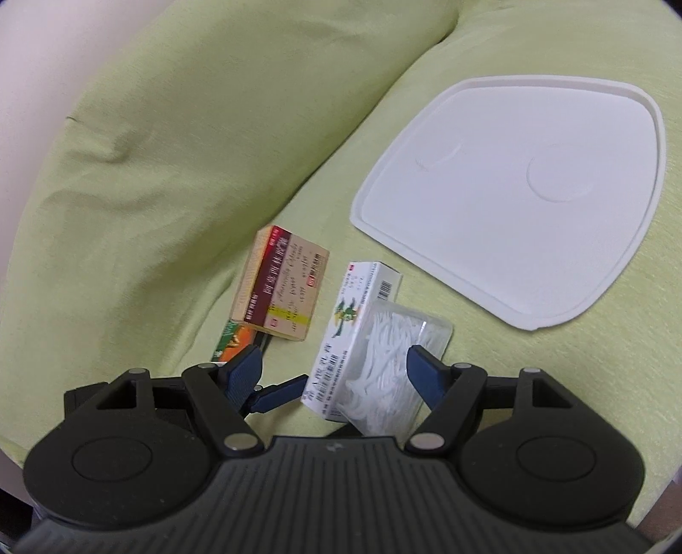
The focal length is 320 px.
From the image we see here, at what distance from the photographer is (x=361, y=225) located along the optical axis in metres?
0.296

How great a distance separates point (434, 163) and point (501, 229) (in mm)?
111

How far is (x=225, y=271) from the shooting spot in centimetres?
53.3

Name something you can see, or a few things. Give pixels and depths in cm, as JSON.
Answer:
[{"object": "flat white tray", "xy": [511, 192], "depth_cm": 19.3}, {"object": "green parrot", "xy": [355, 329], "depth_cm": 21.4}]

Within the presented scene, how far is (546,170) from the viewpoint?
0.583 ft

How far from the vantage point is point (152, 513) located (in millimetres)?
34

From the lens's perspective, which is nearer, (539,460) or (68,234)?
(539,460)

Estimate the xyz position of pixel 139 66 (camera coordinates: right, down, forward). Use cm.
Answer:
(-31.5, -33.1, 34.2)

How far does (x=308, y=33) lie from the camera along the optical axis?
0.410 meters

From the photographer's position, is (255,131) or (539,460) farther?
(255,131)

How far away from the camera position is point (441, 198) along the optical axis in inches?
9.38

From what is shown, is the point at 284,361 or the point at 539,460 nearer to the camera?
the point at 539,460

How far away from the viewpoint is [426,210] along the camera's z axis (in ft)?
0.801

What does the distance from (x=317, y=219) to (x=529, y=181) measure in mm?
272

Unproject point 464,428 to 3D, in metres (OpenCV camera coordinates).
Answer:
(0.029, 0.036, 0.065)

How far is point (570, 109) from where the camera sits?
0.586ft

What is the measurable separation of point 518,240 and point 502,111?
148mm

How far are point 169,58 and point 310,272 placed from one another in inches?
16.14
